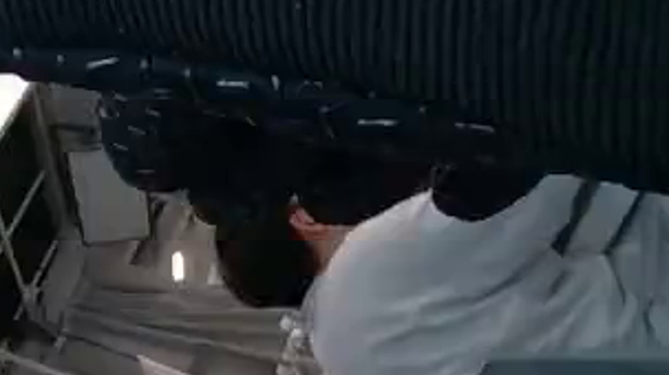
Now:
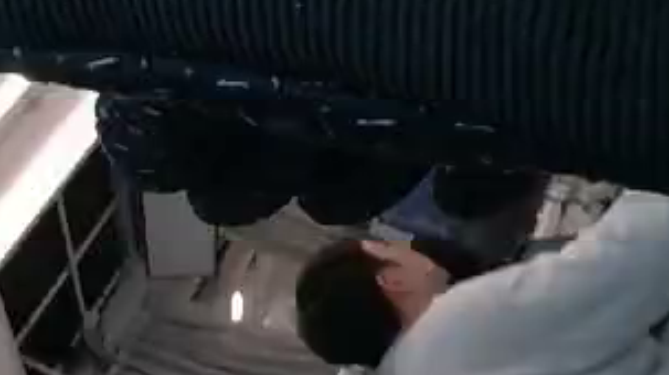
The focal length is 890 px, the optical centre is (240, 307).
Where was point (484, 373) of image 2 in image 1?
[399, 302]
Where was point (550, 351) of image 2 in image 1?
[459, 275]
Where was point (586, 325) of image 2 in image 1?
[490, 246]
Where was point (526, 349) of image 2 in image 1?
[436, 275]
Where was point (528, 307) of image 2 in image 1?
[434, 235]
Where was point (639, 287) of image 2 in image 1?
[536, 205]
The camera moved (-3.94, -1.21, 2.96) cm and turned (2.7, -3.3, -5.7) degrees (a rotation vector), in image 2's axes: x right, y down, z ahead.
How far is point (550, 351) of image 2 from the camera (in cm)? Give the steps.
In image 1: (459, 275)
Lens distortion: small
Without the rotation = (459, 275) rotated by (-2.7, 3.3, 5.7) degrees = (514, 342)
Disparity in x = 514 - 550 = -36 px
Pixels from centre = 514 - 240 = 274 px
Depth = (focal length * move right - pixels from centre * move ahead) / disparity = (890 * (-3.94) - 274 * 2.96) / (-36) = (-3506.6 - 811.04) / (-36) = -4317.64 / (-36) = 119.9 cm
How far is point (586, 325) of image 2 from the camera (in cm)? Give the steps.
In image 1: (490, 246)
Lens distortion: small
Without the rotation = (490, 246) rotated by (-2.7, 3.3, 5.7) degrees = (549, 315)
Disparity in x = 549 - 586 = -37 px
Pixels from centre = 549 - 240 = 309 px
Depth = (focal length * move right - pixels from centre * move ahead) / disparity = (890 * (-3.94) - 309 * 2.96) / (-37) = (-3506.6 - 914.64) / (-37) = -4421.24 / (-37) = 119.5 cm
